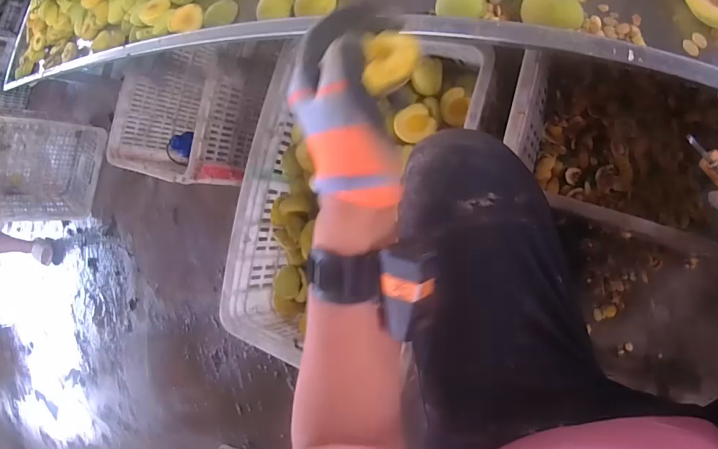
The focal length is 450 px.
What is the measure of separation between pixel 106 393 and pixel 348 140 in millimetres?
1762

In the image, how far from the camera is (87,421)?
1625mm

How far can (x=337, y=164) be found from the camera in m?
0.28

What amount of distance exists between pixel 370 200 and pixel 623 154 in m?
0.52

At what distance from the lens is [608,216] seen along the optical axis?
18.25 inches

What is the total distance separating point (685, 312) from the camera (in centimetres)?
64.5

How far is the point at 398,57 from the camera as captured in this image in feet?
0.96

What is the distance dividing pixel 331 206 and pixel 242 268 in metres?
0.52

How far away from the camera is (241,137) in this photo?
929 mm

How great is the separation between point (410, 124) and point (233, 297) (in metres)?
0.42

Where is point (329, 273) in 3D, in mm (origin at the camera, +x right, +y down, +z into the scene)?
(-20, 33, 297)

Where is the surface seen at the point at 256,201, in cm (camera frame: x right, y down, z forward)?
(-17.7, -4.2, 75.6)

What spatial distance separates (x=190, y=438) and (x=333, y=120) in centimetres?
137.7

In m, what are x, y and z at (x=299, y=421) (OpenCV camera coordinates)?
(-0.052, 0.156, 0.334)

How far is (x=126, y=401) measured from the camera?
4.770 ft

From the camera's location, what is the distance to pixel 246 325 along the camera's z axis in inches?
29.76

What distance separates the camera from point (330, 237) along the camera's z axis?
0.29m
